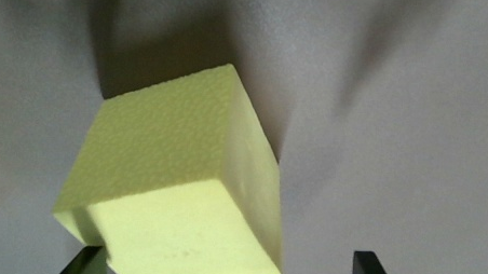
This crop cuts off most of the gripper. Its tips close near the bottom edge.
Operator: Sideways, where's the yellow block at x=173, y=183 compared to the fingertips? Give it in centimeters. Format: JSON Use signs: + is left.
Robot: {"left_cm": 1.4}
